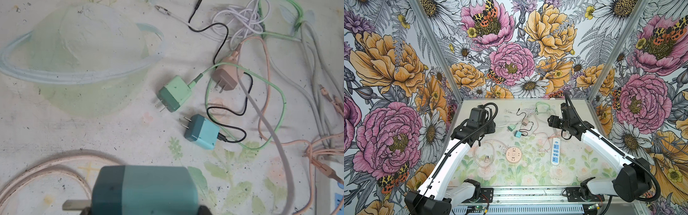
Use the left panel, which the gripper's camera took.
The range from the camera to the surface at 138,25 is 38.3 cm.
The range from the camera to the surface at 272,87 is 46.2 cm.
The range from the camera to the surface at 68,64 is 32.2 cm.
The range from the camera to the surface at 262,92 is 45.0 cm.
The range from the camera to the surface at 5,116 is 27.6 cm.
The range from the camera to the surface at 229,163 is 38.9 cm.
